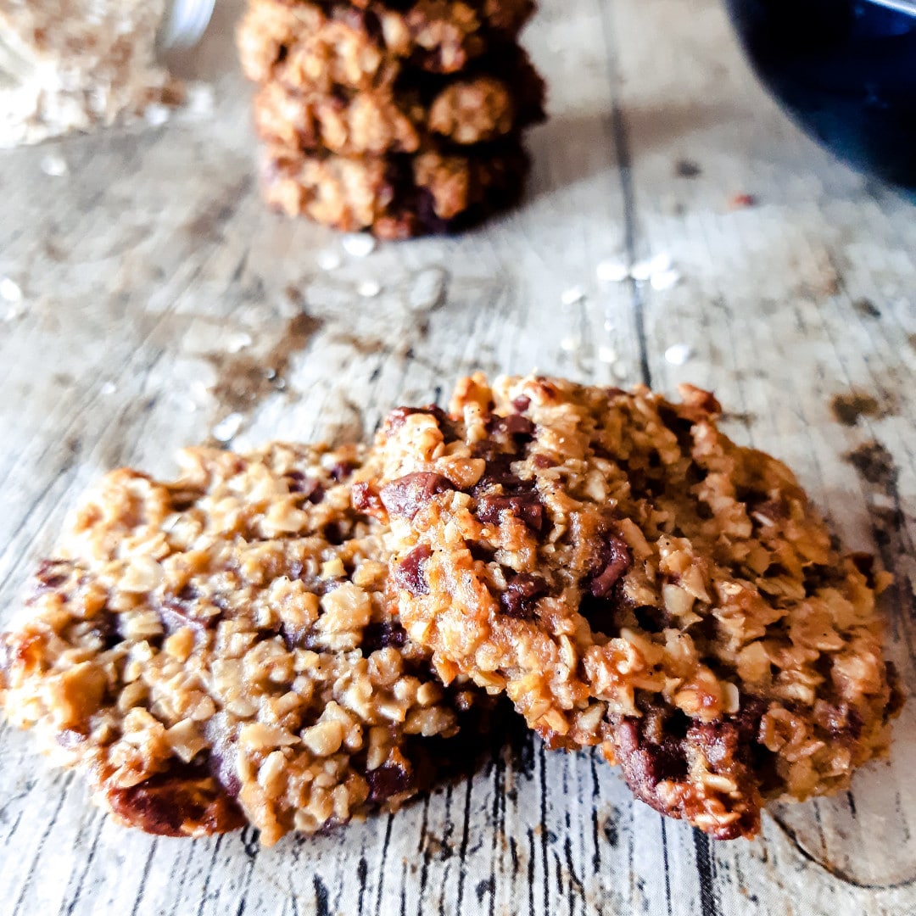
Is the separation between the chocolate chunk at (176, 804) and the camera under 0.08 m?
no

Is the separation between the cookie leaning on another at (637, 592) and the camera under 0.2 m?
yes

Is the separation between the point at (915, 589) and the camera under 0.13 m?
no

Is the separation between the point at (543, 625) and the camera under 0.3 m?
yes

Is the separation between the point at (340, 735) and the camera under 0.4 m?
yes

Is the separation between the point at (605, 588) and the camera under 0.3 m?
yes

